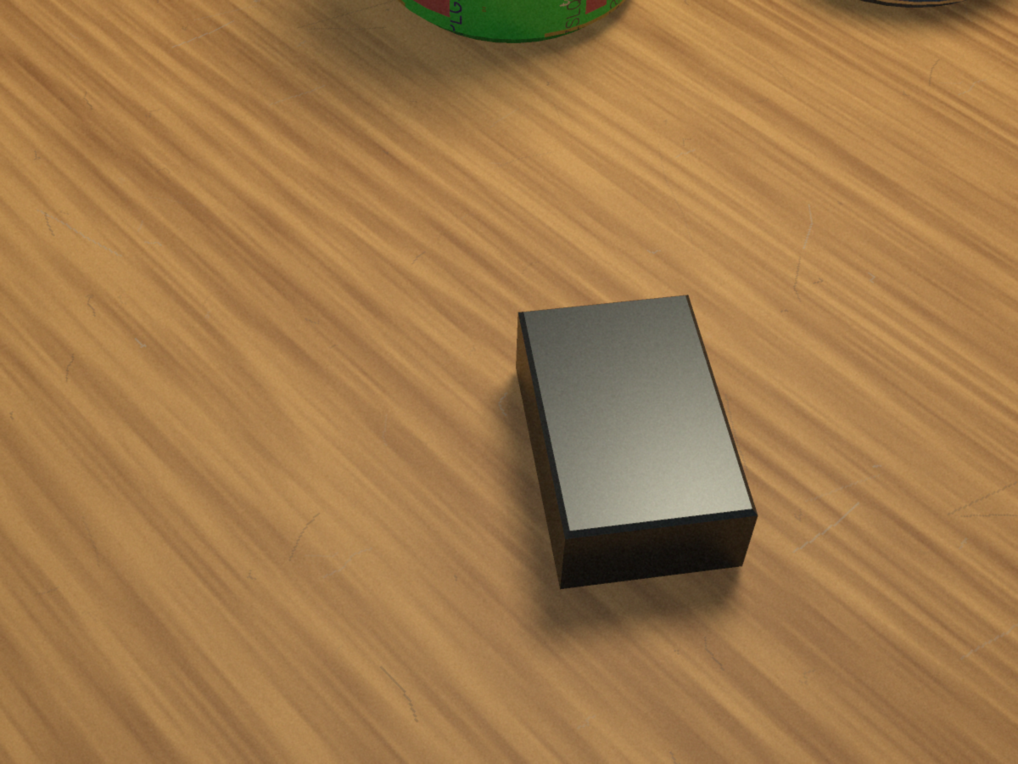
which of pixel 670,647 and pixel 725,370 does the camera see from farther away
Pixel 725,370.

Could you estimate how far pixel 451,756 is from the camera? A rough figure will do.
0.25 m.

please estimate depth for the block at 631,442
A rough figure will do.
0.27 m.

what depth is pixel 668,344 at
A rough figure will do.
0.29 m.

